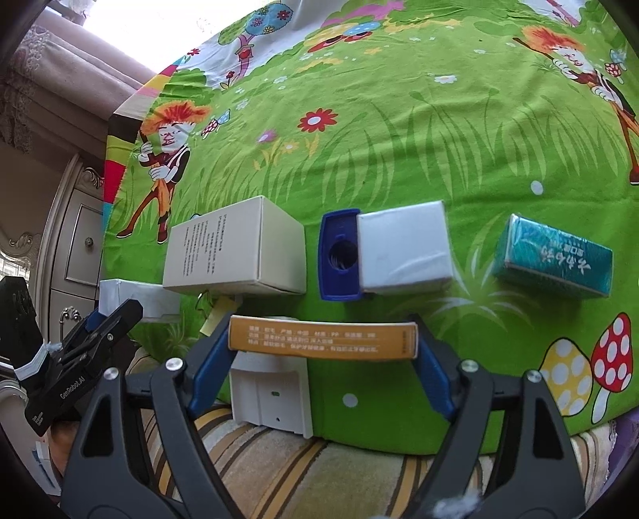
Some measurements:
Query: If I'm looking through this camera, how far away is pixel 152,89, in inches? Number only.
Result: 12.1
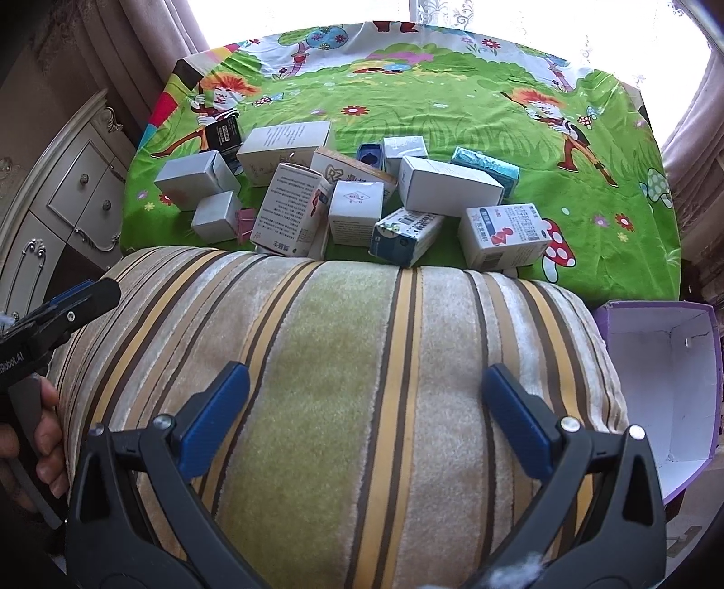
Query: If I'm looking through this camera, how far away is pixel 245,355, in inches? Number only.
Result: 4.7
